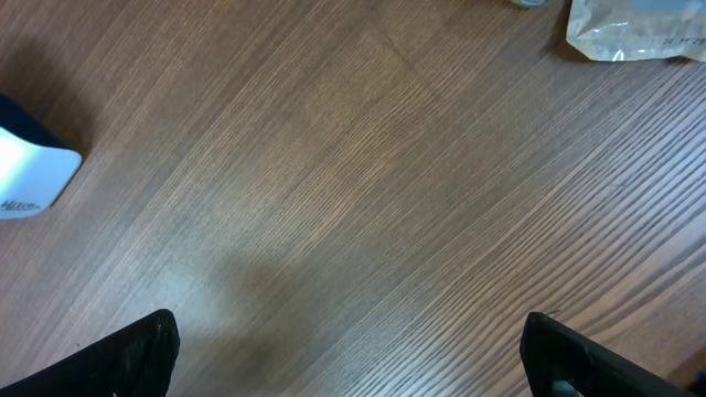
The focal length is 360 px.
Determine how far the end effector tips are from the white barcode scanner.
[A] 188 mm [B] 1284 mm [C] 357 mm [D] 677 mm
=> C
